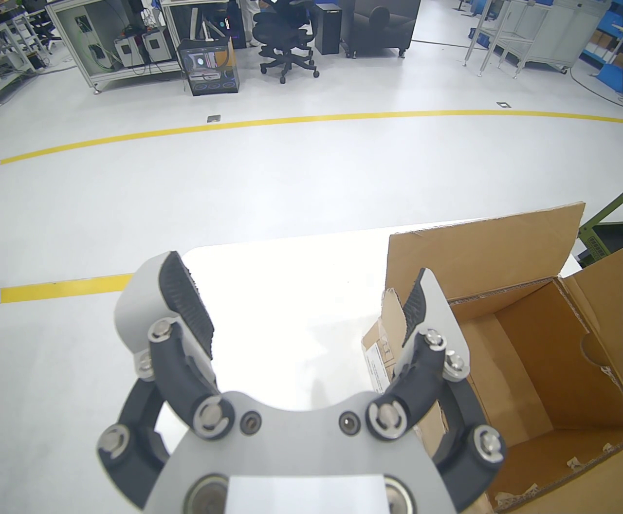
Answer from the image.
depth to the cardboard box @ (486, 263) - 1 ft
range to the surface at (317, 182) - 5 ft
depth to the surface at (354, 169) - 5 ft
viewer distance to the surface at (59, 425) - 3 ft
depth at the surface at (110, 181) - 5 ft
